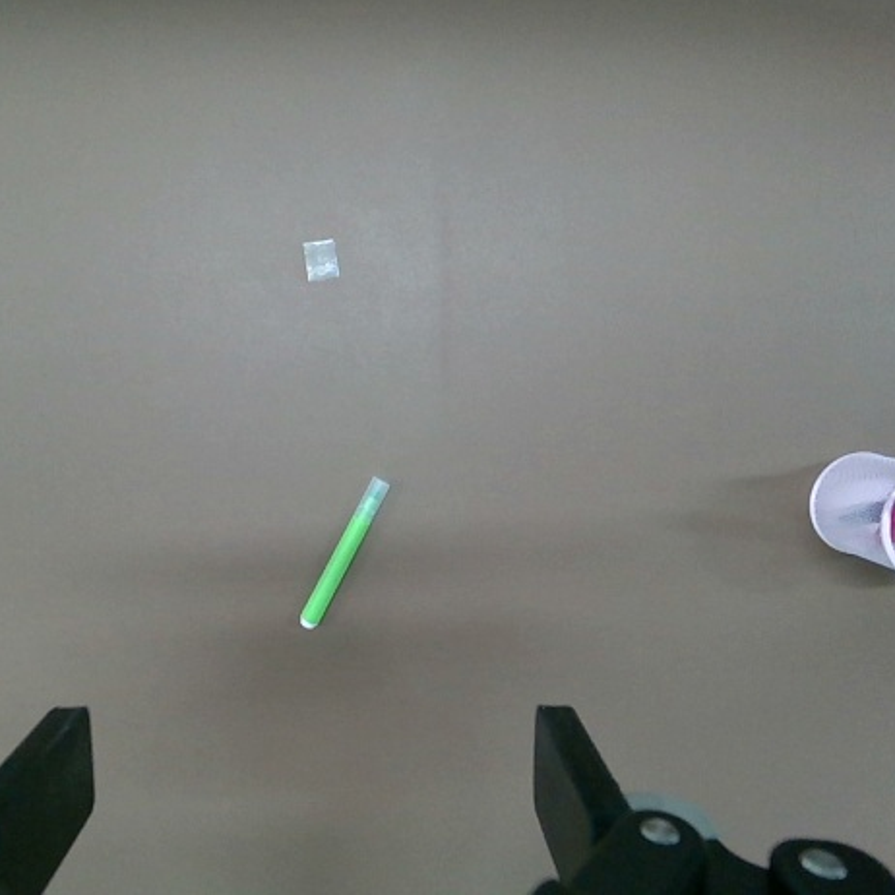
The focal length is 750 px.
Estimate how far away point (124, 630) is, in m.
0.601
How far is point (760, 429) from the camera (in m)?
0.577
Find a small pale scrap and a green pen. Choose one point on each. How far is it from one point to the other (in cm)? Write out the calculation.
Small pale scrap: pixel (320, 254), depth ≈ 57.1 cm
Green pen: pixel (328, 584), depth ≈ 58.6 cm
Offset across the image ≈ 25.3 cm
Depth offset = 58.6 - 57.1 = 1.5 cm
Straight-line distance = √(offset across the image² + depth offset²) = √(25.3² + 1.5²) = 25.3 cm
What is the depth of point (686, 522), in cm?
58.6
